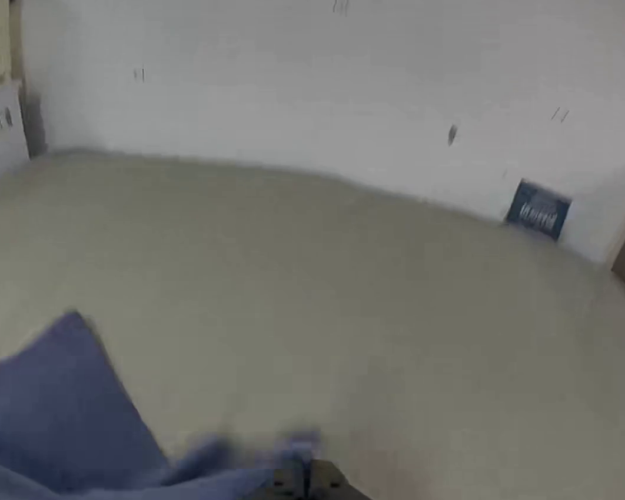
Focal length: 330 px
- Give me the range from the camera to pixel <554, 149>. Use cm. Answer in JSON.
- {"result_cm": 75.1}
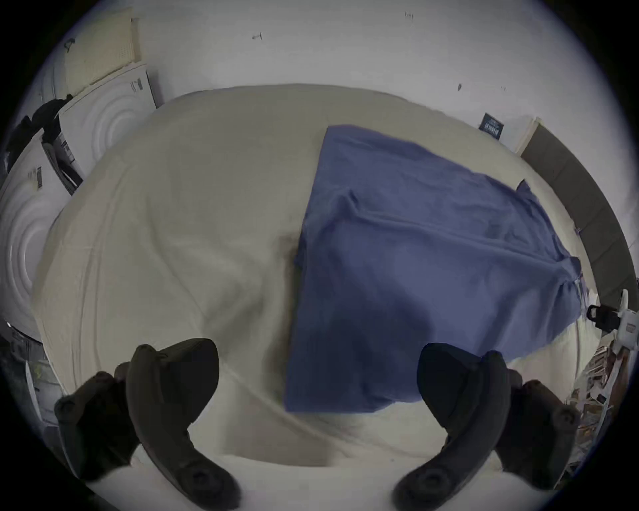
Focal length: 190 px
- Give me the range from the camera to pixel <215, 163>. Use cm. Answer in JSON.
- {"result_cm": 21.4}
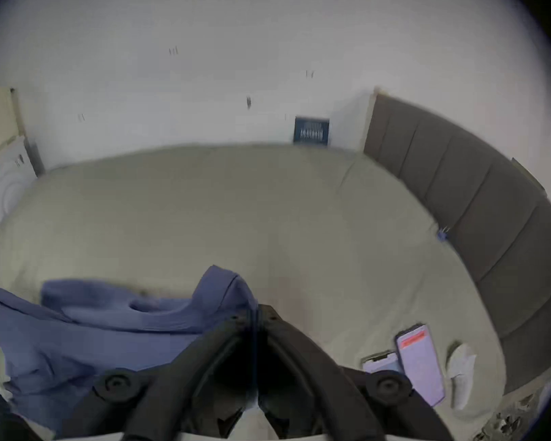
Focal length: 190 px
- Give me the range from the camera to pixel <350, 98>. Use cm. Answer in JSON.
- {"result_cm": 78.8}
